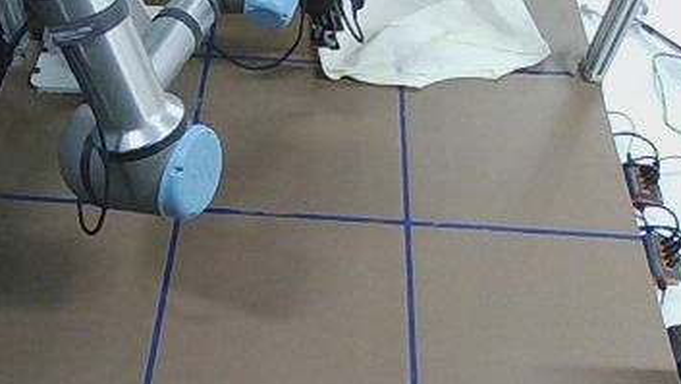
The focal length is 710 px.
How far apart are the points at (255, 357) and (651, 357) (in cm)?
60.3
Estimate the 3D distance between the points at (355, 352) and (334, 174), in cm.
35.4
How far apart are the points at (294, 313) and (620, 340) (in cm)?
50.8
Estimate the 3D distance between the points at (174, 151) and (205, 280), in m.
0.378
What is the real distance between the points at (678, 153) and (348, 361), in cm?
88.2
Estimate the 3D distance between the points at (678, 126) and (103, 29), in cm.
129.0
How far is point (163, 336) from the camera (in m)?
1.109
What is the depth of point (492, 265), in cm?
118.6
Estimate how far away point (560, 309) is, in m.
1.140
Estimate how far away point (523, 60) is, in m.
1.465
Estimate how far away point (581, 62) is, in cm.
144.0
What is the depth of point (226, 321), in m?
1.123
